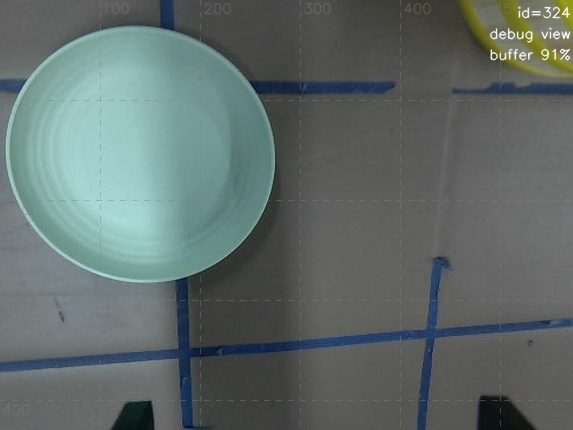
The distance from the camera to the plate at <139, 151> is four hundred twenty-four millimetres.
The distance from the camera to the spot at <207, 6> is four hundred ten millimetres.
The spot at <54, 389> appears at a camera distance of four hundred seventy millimetres.
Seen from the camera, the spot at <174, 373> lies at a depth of four hundred ninety millimetres.
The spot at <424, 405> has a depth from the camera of five hundred fifty-seven millimetres.
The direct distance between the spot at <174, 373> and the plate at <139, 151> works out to two hundred nine millimetres.
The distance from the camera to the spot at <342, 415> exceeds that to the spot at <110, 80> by one hundred thirty-six millimetres.
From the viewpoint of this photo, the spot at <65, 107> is four hundred one millimetres away.
